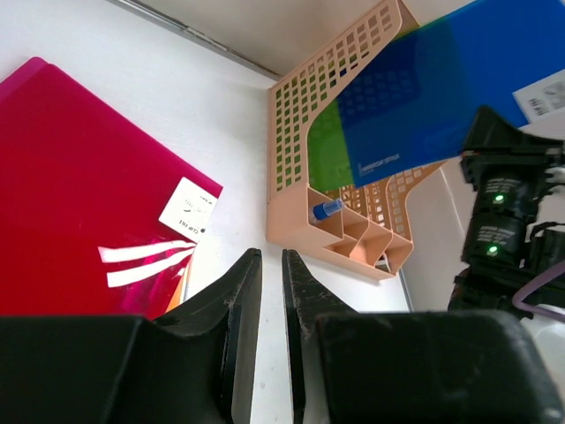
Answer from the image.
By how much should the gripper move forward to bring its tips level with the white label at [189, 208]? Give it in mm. 191 mm
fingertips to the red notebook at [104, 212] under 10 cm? nope
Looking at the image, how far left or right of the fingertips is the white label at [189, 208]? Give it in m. left 0.109 m
